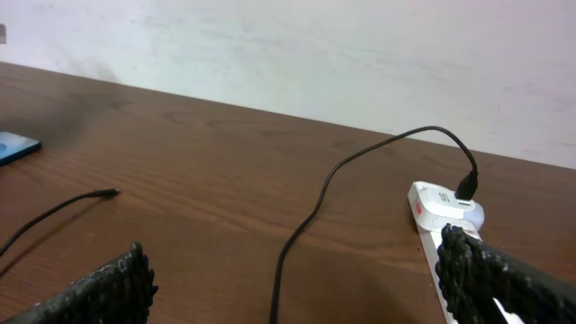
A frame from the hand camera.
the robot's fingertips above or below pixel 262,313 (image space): above
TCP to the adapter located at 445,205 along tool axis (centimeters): 20
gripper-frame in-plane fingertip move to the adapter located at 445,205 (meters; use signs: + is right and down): [+0.17, +0.10]
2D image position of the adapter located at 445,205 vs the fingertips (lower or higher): higher
